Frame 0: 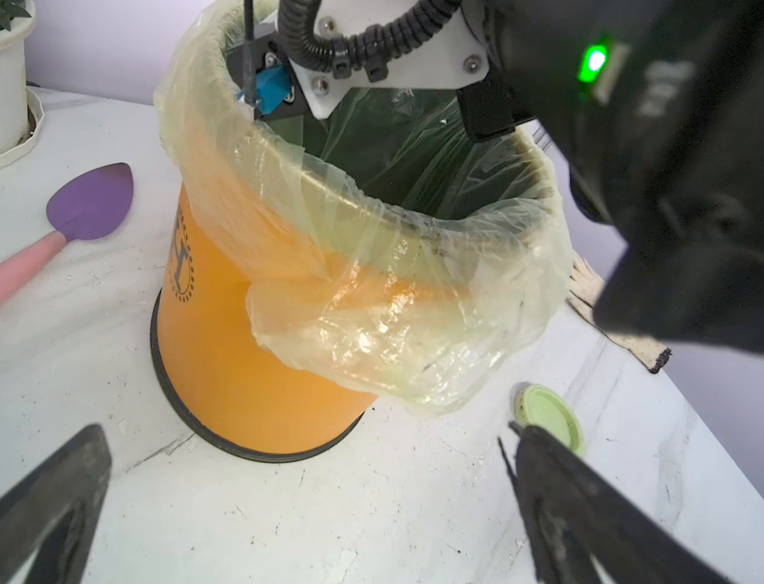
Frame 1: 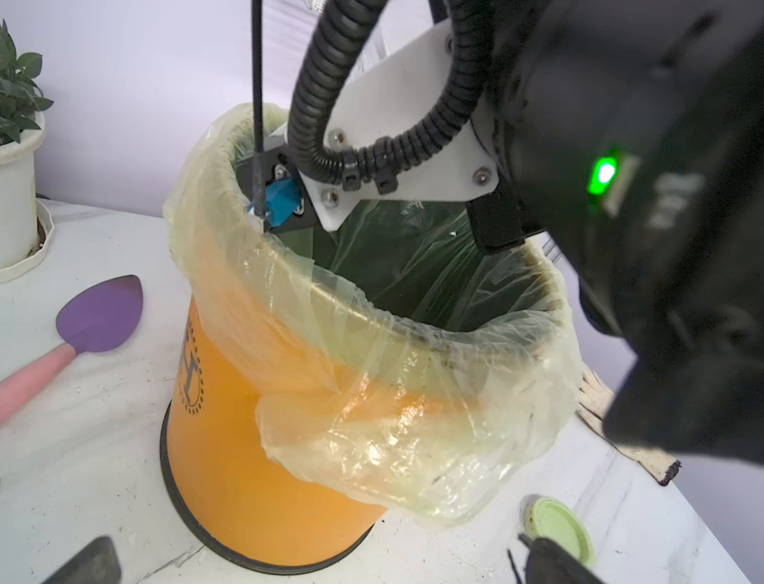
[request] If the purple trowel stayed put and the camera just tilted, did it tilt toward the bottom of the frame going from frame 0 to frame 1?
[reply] no
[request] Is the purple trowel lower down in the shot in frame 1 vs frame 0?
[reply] yes
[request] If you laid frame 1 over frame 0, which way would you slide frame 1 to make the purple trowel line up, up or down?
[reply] up
